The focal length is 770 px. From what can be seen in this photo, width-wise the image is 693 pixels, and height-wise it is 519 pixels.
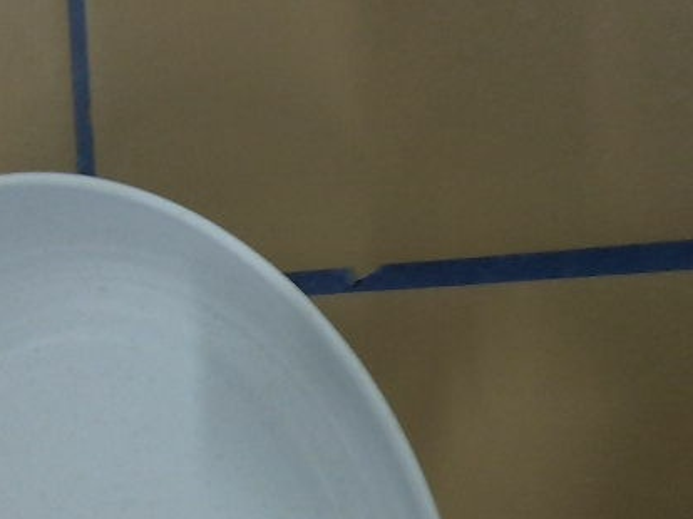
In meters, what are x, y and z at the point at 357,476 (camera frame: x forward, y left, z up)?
(0.175, -0.002, -0.049)

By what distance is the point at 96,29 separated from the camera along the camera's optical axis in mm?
360

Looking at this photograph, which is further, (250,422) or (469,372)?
(469,372)

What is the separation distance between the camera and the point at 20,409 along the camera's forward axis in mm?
202

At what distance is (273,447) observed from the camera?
18.2cm

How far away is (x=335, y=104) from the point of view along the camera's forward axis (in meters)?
0.305

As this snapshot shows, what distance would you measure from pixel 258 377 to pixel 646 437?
141 mm

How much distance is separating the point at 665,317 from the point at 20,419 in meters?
0.195

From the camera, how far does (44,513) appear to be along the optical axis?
0.651 ft

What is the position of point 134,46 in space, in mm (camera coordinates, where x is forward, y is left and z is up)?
(350, 92, 93)

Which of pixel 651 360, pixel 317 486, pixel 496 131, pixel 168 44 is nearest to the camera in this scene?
pixel 317 486

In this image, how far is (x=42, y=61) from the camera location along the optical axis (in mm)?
374

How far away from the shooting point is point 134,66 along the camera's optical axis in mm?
349

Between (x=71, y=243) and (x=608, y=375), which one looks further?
(x=608, y=375)

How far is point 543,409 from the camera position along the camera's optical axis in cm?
26.5

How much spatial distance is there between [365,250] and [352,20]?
0.089 metres

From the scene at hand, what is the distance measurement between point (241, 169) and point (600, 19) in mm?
150

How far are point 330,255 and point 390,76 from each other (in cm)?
7.2

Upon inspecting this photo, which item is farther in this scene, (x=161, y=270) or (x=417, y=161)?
(x=417, y=161)

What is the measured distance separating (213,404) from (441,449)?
0.394 ft

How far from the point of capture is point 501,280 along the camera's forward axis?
0.273m

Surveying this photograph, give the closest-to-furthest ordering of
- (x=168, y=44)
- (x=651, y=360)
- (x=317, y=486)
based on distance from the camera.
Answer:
(x=317, y=486) < (x=651, y=360) < (x=168, y=44)

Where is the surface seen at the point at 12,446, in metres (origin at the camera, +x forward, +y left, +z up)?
(0.203, 0.085, -0.048)
